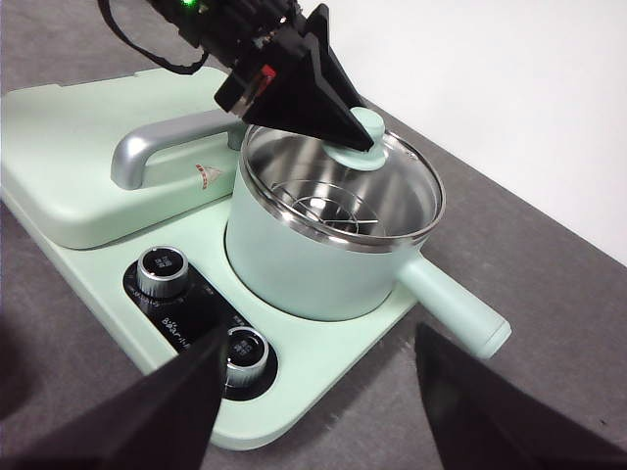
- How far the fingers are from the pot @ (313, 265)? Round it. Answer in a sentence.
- The gap from the gripper tips to the pot @ (313, 265) is around 7 inches.
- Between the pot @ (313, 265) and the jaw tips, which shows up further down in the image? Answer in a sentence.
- The jaw tips are further down in the image.
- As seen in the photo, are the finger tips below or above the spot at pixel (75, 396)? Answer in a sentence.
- In the photo, the finger tips are above the spot at pixel (75, 396).
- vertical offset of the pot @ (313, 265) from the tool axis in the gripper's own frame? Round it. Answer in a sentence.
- The up/down offset of the pot @ (313, 265) from the tool axis, in the end effector's frame, is 2 inches down.
